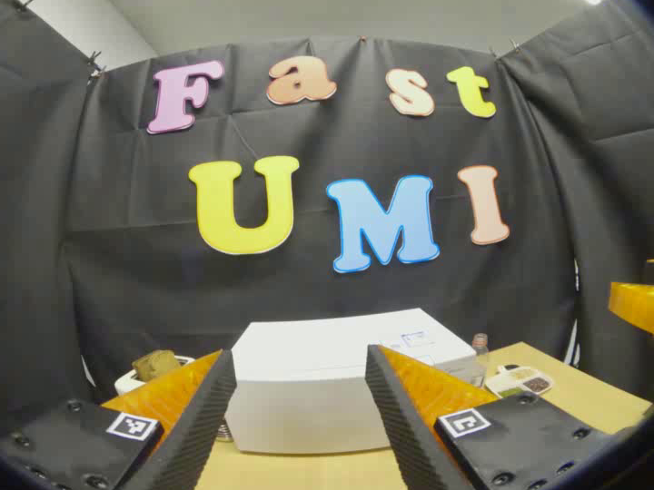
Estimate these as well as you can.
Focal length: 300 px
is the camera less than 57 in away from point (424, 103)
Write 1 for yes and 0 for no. 1
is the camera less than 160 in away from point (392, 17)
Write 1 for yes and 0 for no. 1
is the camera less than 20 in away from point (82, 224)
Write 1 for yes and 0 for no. 0
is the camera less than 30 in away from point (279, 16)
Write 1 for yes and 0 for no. 0
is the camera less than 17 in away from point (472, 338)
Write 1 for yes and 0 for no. 0
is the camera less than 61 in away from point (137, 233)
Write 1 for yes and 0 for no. 1
